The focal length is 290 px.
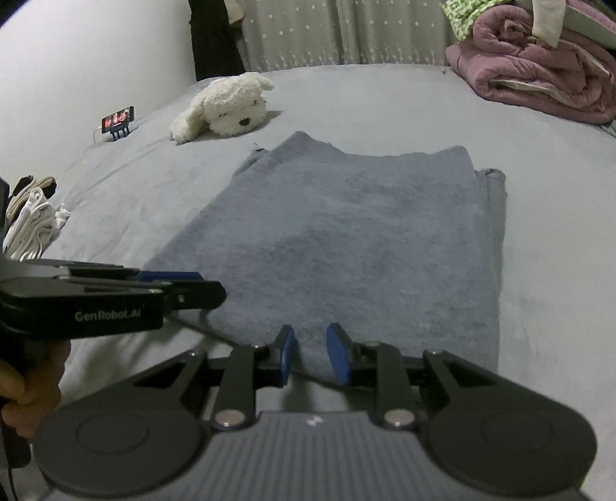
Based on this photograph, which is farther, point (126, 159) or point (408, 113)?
point (126, 159)

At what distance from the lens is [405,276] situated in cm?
17.7

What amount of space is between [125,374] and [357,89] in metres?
0.791

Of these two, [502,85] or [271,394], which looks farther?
[502,85]

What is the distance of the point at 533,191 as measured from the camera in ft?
0.834

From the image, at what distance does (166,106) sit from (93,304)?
1.475 m

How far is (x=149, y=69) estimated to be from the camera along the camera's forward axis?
1.505 m

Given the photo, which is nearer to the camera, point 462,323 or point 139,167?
point 462,323

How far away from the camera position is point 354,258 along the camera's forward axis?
193 millimetres

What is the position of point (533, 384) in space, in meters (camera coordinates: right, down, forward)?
(0.131, 0.072, 0.123)

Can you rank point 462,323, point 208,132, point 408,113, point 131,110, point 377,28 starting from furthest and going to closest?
point 377,28 > point 131,110 > point 208,132 > point 408,113 > point 462,323

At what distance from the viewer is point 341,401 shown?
0.142 metres

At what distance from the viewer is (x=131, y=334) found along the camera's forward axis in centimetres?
18.9

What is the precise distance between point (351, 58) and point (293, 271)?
92.49 inches

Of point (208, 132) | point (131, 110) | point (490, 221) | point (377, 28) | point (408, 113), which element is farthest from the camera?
point (377, 28)

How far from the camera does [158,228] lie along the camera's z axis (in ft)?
0.997

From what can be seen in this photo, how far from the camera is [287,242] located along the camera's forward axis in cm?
21.2

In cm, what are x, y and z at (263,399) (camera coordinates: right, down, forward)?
(-2.9, 7.6, 14.8)

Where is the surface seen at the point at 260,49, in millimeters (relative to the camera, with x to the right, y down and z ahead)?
(-488, -1910, 1973)

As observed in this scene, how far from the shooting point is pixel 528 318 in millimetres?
155

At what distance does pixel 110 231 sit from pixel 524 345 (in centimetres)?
47.0

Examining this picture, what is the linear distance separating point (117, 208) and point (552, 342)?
552mm

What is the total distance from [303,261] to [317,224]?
0.122ft
